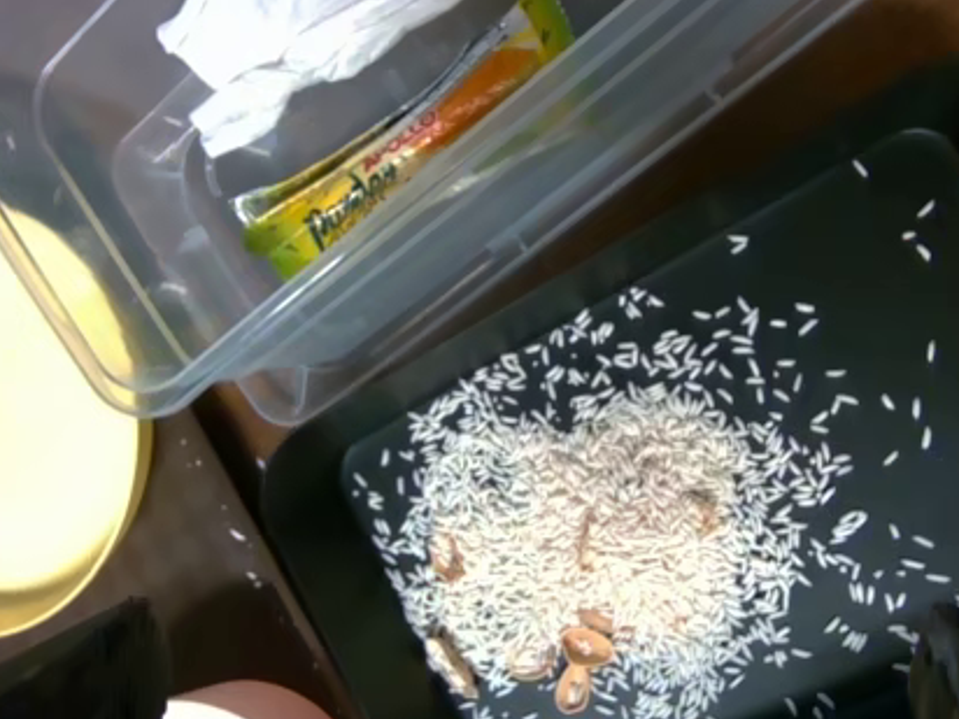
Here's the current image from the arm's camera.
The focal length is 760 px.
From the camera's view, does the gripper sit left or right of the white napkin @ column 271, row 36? right
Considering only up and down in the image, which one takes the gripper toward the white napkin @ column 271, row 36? up
